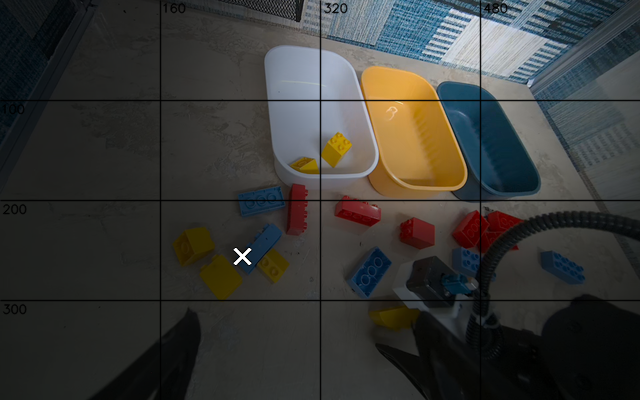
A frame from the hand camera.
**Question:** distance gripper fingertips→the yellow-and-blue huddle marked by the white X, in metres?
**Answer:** Around 0.195 m.

